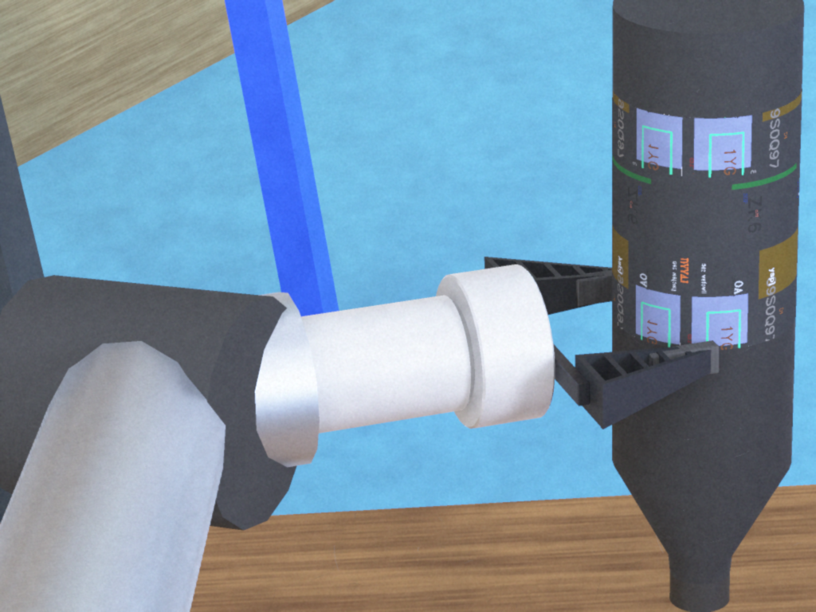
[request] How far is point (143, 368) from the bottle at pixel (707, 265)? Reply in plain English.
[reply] Close to 0.27 metres.
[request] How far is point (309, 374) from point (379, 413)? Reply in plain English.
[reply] Close to 0.05 metres.
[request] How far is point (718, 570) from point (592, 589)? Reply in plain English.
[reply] Close to 0.14 metres.
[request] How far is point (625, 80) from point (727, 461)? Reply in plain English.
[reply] Close to 0.19 metres.
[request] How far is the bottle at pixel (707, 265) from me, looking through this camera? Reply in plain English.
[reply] Its depth is about 1.39 metres.
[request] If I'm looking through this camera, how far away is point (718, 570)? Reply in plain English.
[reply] 1.48 metres.
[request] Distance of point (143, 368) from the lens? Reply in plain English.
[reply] Maybe 1.29 metres.
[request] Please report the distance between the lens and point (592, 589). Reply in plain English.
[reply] Its depth is about 1.62 metres.
